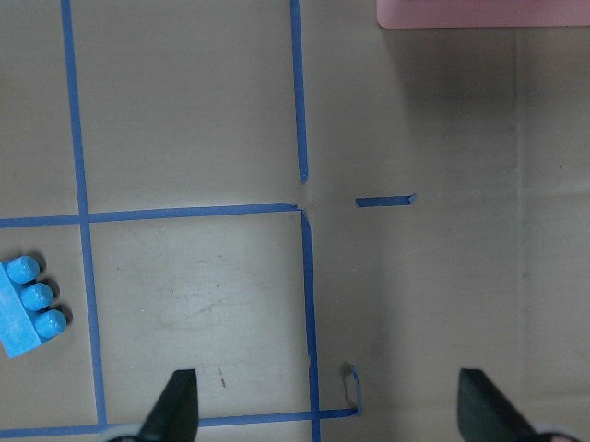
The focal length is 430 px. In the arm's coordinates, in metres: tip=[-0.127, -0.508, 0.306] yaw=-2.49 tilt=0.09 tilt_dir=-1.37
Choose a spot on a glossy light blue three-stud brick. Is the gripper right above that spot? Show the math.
Glossy light blue three-stud brick: pixel (28, 326)
Spot straight below the gripper: (300, 265)
Error right in the image ≈ -0.285 m
Error up in the image ≈ -0.052 m
Image right, in the arm's axes = (cos(yaw), sin(yaw)) = (cos(-2.49), sin(-2.49)) = (-0.795, -0.606)
Image up, in the arm's axes = (-sin(yaw), cos(yaw)) = (0.606, -0.795)
Move = error right × image right + error up × image up = -0.285 × (-0.795, -0.606) + (-0.052) × (0.606, -0.795) = (0.195, 0.214) m
Goal = tip + move = (-0.127, -0.508) + (0.195, 0.214) = (0.068, -0.294) m
Distance to move = √(0.195² + 0.214²) = 0.290 m
Lined up (within 0.02 m)? 0.290 ≥ 0.02, so no
